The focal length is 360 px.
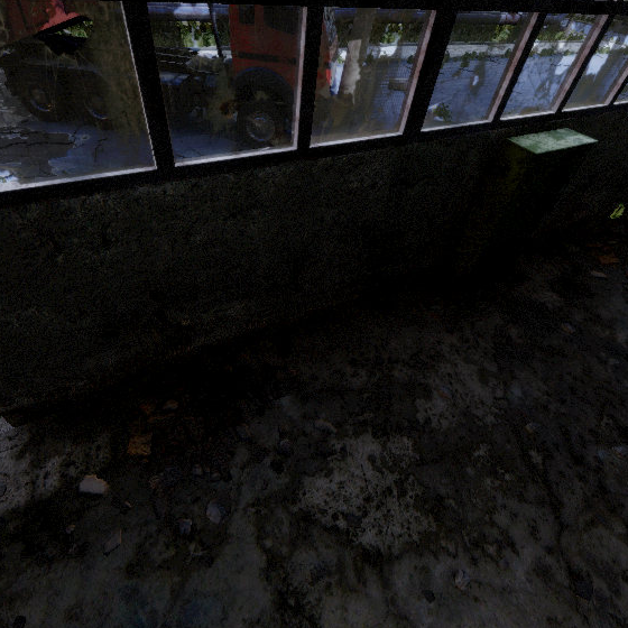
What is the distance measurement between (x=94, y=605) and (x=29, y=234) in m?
3.15

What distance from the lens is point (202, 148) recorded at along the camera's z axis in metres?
9.34

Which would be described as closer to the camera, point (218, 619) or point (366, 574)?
point (218, 619)

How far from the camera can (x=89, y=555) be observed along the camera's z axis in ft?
10.9

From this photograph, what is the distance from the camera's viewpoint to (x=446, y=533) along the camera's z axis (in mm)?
3819

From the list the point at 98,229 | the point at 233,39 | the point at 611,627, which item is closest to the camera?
the point at 98,229

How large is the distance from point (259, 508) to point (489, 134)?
203 inches

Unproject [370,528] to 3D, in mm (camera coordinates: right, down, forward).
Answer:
(563, 2167, 3755)

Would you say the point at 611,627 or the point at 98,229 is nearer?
the point at 98,229

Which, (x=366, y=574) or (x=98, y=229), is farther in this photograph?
(x=366, y=574)

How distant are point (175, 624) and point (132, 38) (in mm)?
4481

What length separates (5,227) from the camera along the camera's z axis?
2.54 metres

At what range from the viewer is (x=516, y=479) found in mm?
4282

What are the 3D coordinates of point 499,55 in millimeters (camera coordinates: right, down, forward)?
(11116, -15598, 21492)

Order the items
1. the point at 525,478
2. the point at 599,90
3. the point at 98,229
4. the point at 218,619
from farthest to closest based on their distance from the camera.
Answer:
the point at 599,90 > the point at 525,478 > the point at 218,619 > the point at 98,229

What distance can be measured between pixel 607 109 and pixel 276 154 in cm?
560

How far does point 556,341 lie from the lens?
230 inches

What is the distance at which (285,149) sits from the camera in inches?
131

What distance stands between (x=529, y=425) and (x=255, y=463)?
11.4 ft

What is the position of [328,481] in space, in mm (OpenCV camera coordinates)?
(141, 1821, 4005)

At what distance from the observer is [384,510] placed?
388 cm

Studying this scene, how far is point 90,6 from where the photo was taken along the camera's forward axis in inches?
288

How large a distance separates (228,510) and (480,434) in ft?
10.2
